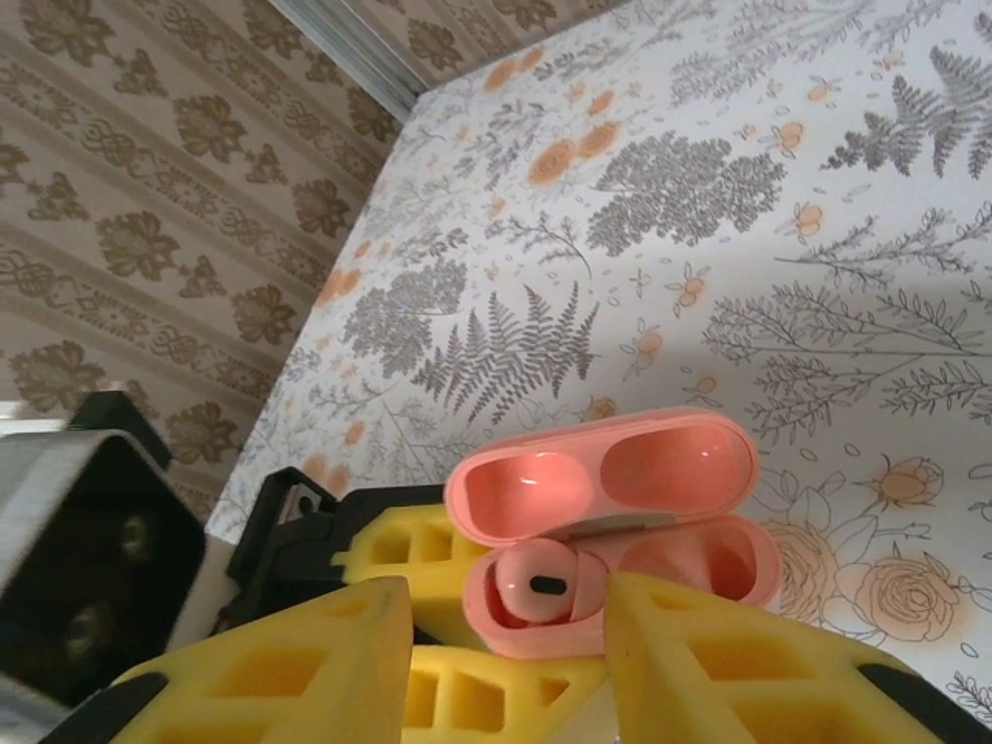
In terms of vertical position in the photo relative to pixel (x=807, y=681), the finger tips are further up.
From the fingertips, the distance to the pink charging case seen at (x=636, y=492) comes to 3.7 centimeters.
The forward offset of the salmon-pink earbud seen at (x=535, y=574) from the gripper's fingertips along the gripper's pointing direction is 1.7 centimeters.
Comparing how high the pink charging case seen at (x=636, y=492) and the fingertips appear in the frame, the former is higher.
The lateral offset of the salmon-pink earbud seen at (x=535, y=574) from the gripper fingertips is 0.5 centimeters right.
